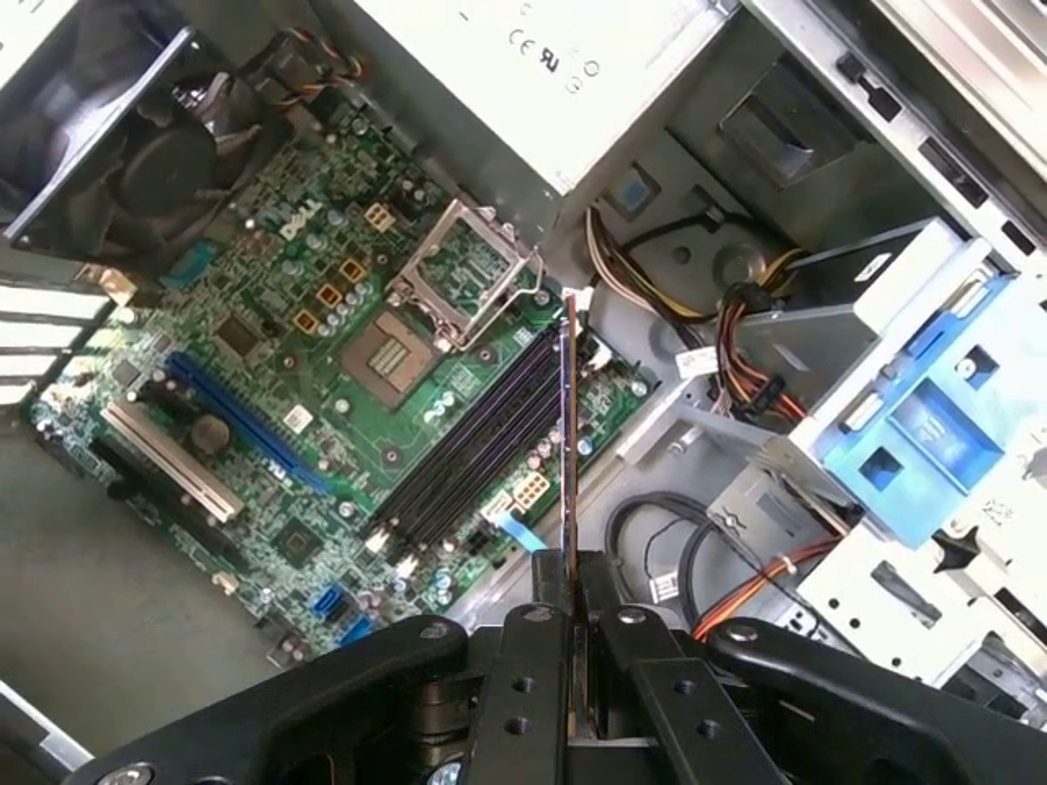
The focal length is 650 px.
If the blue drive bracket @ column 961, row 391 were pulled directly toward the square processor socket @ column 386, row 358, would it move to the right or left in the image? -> left
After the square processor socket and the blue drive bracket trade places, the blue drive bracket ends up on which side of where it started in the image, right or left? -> left
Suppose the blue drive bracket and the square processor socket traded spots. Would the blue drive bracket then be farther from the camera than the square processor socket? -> yes
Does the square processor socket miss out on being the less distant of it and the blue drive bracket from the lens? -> yes
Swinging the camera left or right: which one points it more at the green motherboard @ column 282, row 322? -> left
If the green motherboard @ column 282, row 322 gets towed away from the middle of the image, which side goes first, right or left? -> left
